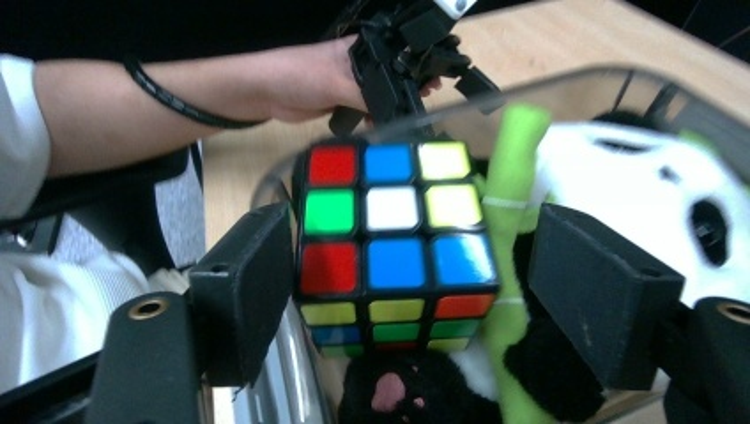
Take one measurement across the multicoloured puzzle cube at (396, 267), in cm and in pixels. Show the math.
Real size ≈ 7.9 cm
Edges: (396, 143), (396, 348)
Apparent size = 348 - 143 = 205 px
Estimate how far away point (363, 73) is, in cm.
27.7
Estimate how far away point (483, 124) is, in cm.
21.8
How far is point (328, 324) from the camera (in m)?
0.128
